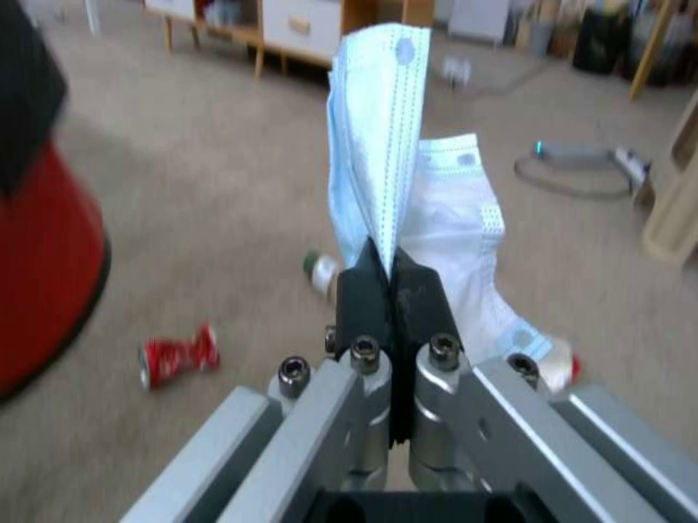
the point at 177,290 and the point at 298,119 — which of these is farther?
the point at 298,119

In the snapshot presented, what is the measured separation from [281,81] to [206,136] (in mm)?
723

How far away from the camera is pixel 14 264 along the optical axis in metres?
0.185

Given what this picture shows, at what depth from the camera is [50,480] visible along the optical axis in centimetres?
45.7

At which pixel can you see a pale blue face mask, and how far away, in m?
(382, 138), 0.125 m

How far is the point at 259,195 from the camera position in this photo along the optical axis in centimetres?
101.7

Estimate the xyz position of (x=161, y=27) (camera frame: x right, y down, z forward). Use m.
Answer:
(-1.404, -1.312, 2.625)

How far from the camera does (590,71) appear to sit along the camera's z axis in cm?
287.8

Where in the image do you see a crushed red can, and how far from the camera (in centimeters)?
(178, 354), 56.2 centimeters

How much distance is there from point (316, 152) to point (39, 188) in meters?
1.091

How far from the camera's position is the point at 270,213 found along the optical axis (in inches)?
37.52

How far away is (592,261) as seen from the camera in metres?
0.920

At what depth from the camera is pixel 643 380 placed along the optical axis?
65.2cm

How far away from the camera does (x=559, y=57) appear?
11.092 ft

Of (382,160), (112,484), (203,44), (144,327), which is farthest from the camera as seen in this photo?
(203,44)

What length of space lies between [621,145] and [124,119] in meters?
2.136

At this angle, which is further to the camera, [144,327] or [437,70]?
[437,70]

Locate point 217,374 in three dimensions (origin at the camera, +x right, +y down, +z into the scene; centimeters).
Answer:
(-22.1, 14.1, 58.7)

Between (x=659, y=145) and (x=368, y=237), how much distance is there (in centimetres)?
216.2
